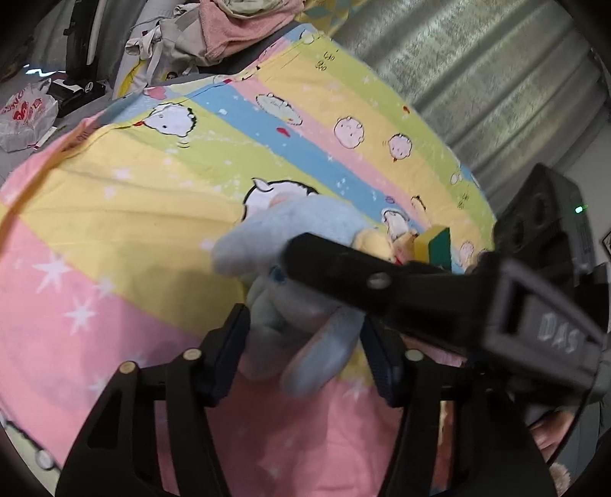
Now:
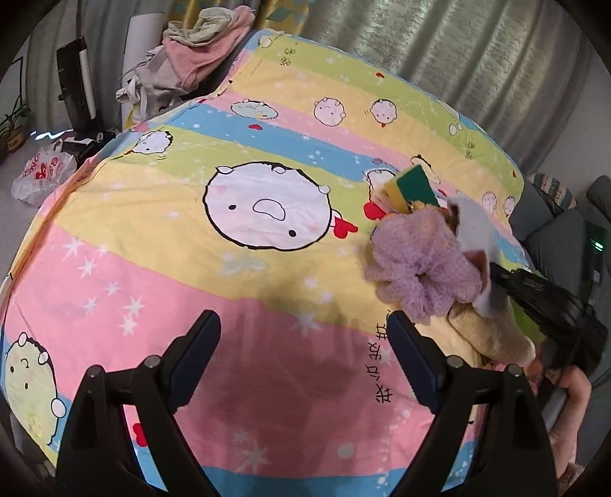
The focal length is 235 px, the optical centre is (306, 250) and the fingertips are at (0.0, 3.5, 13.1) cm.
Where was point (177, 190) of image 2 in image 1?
[209, 204]
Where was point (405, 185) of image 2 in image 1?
[434, 249]
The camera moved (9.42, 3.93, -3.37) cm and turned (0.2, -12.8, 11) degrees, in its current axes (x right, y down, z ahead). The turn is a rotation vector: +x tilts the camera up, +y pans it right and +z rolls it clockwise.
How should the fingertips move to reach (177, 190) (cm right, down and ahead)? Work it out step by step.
Same point in image 1: (209, 204)
Lens distortion: too large to triangulate
Depth by eye ~ 21.5 cm
Right of the camera ~ -13.6 cm
Down from the camera ~ -6.3 cm
From the fingertips = (right, down, depth) - fingertips = (-13.6, -6.3, 21.5) - (0.0, 3.5, 13.1) = (-13.6, -9.8, 8.4) cm
Would the fingertips close on that exact spot? no
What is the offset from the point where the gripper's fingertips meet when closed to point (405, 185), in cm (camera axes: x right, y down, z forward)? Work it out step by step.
Same point in image 1: (434, 249)
Lens distortion: large, but it mostly cancels out here
With the camera's turn undone = (434, 249) rotated by (-0.2, 12.8, -11) degrees = (510, 216)
Parallax in x = 510 - 405 = 105 px
Pixels from centre = 510 - 306 = 204 px
Depth = (focal length * move right - pixels from centre * move ahead) / parallax = (235 * 9.42 - 204 * (-3.37)) / 105 = (2213.7 - (-687.48)) / 105 = 2901.18 / 105 = 27.6 cm
Right of the camera ~ 12.8 cm
Down from the camera ~ -8.3 cm
From the fingertips = (right, down, depth) - fingertips = (12.8, -8.3, 27.6) - (0.0, 3.5, 13.1) = (12.8, -11.8, 14.5) cm
Would the fingertips close on that exact spot? no
